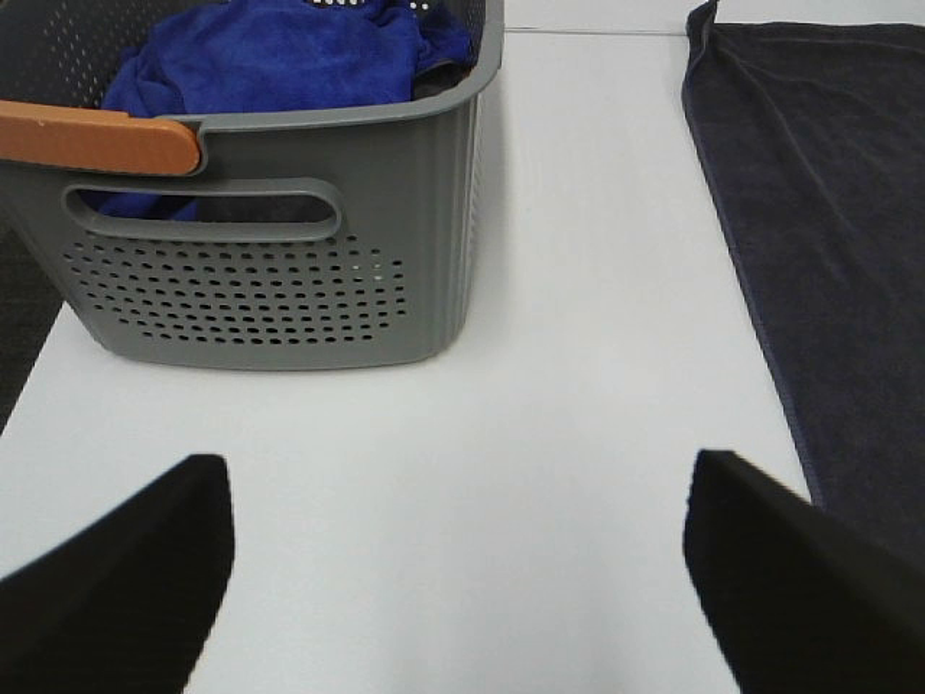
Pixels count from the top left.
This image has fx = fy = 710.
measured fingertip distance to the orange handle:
10 inches
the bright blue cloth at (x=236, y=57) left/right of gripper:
left
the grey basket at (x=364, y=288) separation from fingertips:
10 inches
